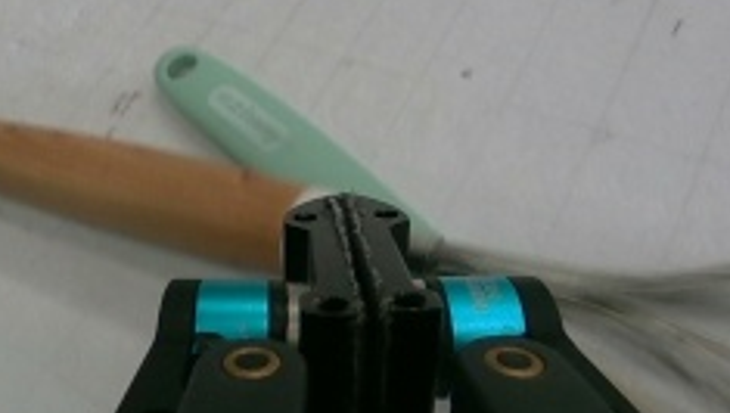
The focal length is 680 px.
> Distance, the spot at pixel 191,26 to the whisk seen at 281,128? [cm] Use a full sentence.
The distance separating the spot at pixel 191,26 and the whisk seen at 281,128 is roughly 4.7 cm.
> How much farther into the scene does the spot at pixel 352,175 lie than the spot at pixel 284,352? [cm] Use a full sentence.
The depth gap between the spot at pixel 284,352 and the farther spot at pixel 352,175 is 7.4 cm.
